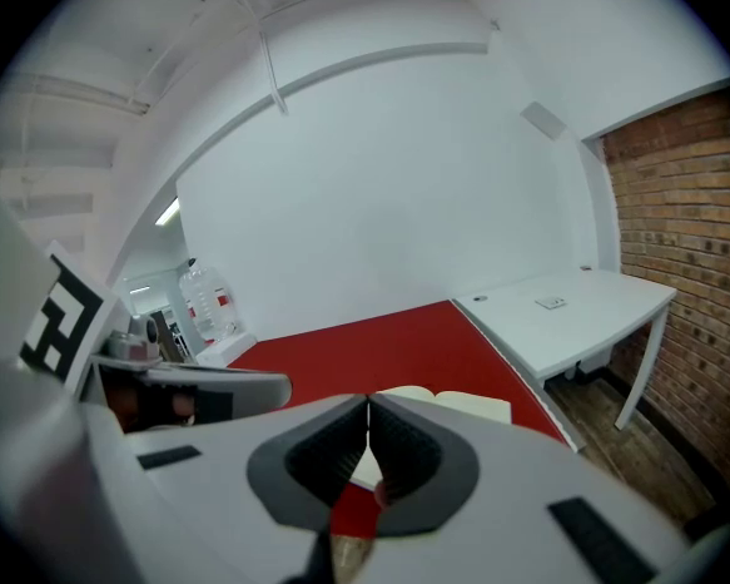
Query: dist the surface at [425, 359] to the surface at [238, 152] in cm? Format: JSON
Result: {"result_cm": 130}
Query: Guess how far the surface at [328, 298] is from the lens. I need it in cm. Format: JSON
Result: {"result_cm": 89}
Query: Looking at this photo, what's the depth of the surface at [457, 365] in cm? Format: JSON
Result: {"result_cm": 40}
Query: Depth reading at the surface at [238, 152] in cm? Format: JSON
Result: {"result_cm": 79}
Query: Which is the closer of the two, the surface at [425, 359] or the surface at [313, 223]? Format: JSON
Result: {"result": "surface at [425, 359]"}
